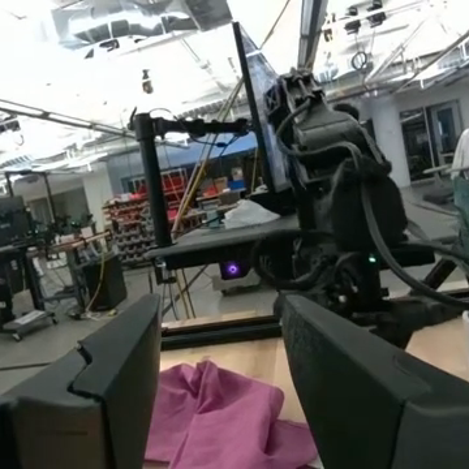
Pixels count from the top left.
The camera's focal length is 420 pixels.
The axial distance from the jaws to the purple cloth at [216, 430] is 27.0 centimeters.
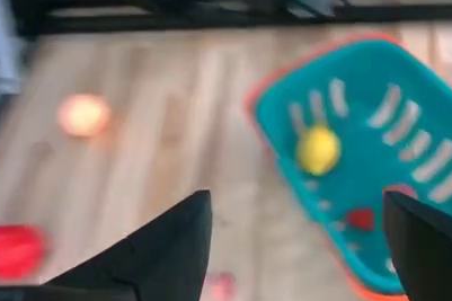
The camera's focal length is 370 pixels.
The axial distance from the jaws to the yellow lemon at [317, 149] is 25.4 centimeters.
